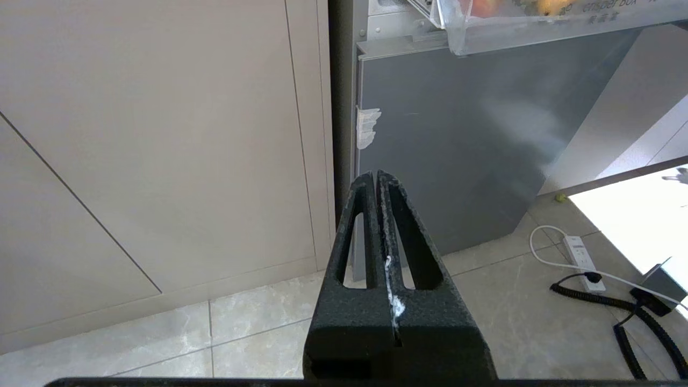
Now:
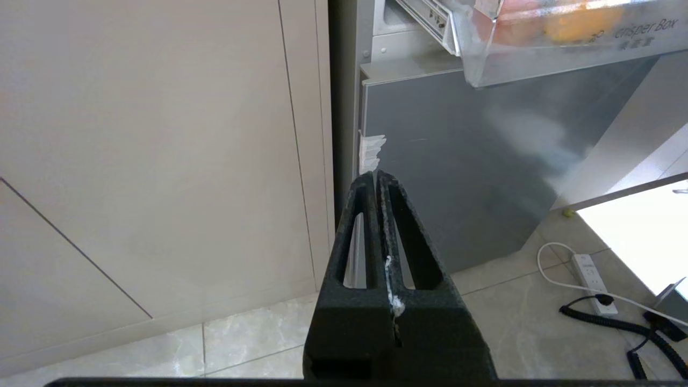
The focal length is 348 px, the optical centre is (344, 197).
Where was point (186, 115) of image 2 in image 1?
[199, 88]
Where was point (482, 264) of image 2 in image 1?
[477, 246]
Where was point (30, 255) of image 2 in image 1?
[53, 222]
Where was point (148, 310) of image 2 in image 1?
[158, 284]
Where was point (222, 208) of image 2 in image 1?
[229, 182]
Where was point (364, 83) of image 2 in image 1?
[360, 57]
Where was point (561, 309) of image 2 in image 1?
[552, 287]
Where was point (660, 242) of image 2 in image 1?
[648, 225]
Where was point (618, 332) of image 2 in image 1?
[605, 308]
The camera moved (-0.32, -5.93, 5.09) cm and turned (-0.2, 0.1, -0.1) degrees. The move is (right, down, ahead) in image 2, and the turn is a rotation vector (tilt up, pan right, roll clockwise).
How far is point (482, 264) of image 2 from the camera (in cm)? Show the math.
Match in image 1: (477, 246)
Lens distortion: small
With the camera's turn undone = (477, 246) rotated by (0.2, -0.1, 0.1) degrees = (476, 245)
Parallax in y = 245 - 264 = -19 px
Pixels from centre = 245 - 197 = 48 px
Depth = (focal length * move down - pixels from centre * move ahead) / parallax = (348 * (-5.93) - 48 * 5.09) / (-19) = (-2063.64 - 244.32) / (-19) = -2307.96 / (-19) = 121.5 cm
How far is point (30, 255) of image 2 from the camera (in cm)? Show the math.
Match in image 1: (53, 222)
Lens distortion: small
With the camera's turn undone = (53, 222) rotated by (0.2, -0.1, 0.1) degrees = (52, 220)
Parallax in y = 220 - 255 = -35 px
Pixels from centre = 220 - 197 = 23 px
Depth = (focal length * move down - pixels from centre * move ahead) / parallax = (348 * (-5.93) - 23 * 5.09) / (-35) = (-2063.64 - 117.07) / (-35) = -2180.71 / (-35) = 62.3 cm
